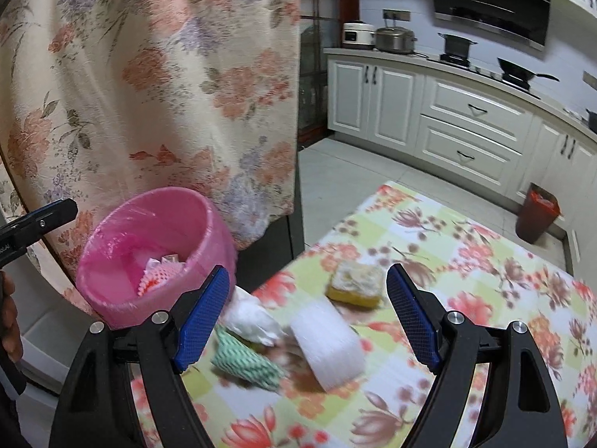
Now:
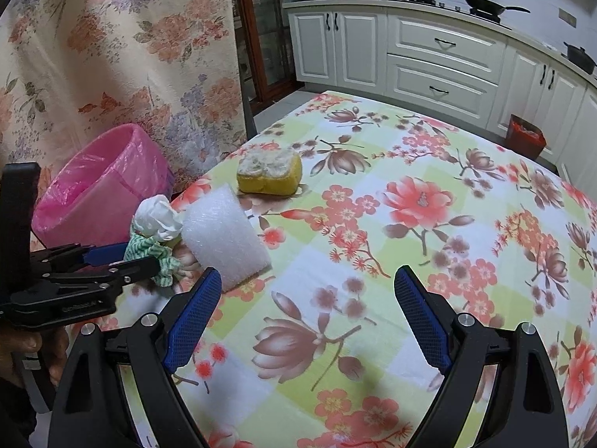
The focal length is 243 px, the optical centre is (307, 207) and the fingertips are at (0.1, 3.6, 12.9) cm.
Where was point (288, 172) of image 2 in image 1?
[378, 291]
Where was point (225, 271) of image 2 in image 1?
[329, 376]
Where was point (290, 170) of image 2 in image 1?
[379, 290]
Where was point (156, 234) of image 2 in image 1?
[255, 338]
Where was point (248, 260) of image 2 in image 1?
[348, 368]
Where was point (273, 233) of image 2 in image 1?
[363, 343]
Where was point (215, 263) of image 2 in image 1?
[321, 368]
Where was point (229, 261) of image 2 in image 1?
[333, 368]
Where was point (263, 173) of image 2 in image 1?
[357, 290]
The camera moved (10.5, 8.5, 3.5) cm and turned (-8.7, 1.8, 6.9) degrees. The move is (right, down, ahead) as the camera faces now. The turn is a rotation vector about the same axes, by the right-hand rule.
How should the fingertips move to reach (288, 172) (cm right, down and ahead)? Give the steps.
In image 1: (378, 291)
Lens distortion: too large to triangulate
Depth by eye ≈ 24.6 cm
Right of the camera = (x − centre x) × depth ÷ focal length = (288 − 307) × 24.6 ÷ 243 = -1.9 cm
Down from the camera = (y − centre y) × depth ÷ focal length = (172 − 207) × 24.6 ÷ 243 = -3.5 cm
From the fingertips = (right, down, depth) − fingertips = (-1.9, -3.5, 24.6) − (0.1, 3.6, 12.9) = (-2.0, -7.1, 11.7) cm
Between the fingers? no
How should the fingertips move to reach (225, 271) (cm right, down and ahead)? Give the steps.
In image 1: (329, 376)
Lens distortion: too large to triangulate
Depth by eye ≈ 18.4 cm
Right of the camera ≈ -6.7 cm
Down from the camera ≈ 5.3 cm
From the fingertips = (right, down, depth) − fingertips = (-6.7, 5.3, 18.4) − (0.1, 3.6, 12.9) = (-6.8, 1.7, 5.5) cm
Between the fingers? no
